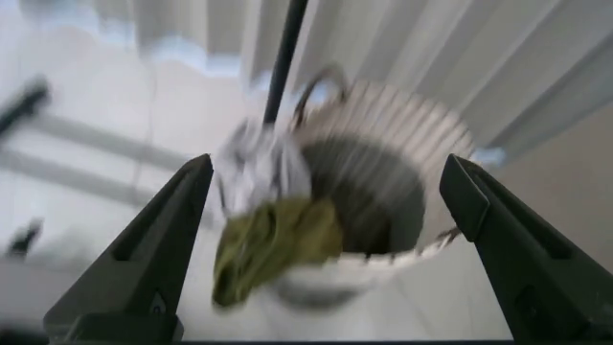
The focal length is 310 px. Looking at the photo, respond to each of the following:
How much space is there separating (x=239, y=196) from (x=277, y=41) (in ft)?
2.700

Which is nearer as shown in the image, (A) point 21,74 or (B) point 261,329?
(B) point 261,329

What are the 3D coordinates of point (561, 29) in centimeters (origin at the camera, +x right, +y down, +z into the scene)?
(76.6, -42.8, 90.8)

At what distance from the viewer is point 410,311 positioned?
88.3 cm

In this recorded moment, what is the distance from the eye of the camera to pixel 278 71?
20.94 inches

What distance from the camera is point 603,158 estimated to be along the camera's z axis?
0.860 meters

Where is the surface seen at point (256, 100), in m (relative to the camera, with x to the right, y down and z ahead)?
(-0.186, -0.283, 1.204)

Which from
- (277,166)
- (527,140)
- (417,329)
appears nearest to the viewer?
(277,166)

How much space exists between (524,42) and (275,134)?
0.926m

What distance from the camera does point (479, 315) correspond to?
93.7cm

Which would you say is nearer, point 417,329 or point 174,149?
point 417,329

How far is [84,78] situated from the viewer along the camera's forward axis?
1040 mm

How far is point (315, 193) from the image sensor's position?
0.911m

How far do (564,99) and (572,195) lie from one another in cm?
38.7

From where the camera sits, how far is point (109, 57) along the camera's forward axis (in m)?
1.117

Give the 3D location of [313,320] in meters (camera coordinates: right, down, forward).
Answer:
(0.025, 0.382, 0.801)

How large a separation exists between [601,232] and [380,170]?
0.601 m

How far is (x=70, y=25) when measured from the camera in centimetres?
115.1

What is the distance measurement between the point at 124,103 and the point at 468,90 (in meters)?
1.187

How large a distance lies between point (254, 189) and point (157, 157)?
0.627m

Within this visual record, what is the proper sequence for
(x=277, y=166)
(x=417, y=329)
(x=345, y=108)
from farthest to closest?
(x=417, y=329)
(x=345, y=108)
(x=277, y=166)

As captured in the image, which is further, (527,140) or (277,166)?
(527,140)

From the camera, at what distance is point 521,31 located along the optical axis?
0.908 metres
